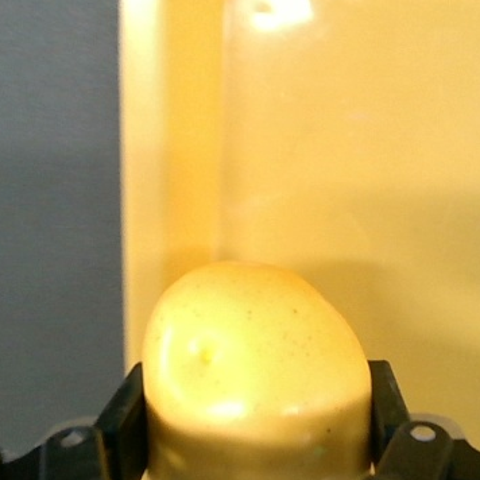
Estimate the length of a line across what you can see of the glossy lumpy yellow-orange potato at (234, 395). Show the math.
Real span ≈ 5.4 cm
Edge pixels: (146, 395), (370, 395)
Span in pixels = 370 - 146 = 224 px
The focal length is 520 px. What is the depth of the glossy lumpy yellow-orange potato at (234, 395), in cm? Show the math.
Depth = focal length · real span / span in pixels = 520 · 5.4 / 224 = 12.5 cm
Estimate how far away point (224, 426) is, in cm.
11.4
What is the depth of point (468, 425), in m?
0.196
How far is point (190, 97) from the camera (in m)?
0.168
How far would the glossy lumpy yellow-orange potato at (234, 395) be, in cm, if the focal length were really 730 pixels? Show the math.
Depth = focal length · real span / span in pixels = 730 · 5.4 / 224 = 17.6 cm
